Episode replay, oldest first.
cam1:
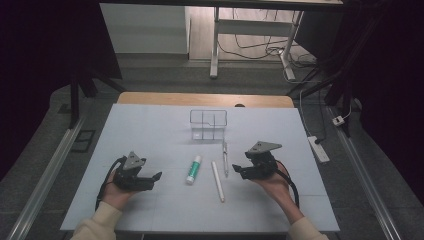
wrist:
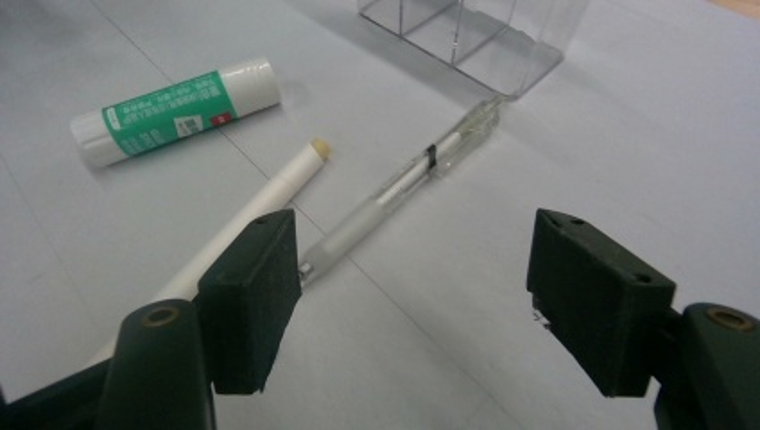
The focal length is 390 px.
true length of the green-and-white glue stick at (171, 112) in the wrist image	0.095 meters
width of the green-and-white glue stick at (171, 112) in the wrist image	0.025 meters
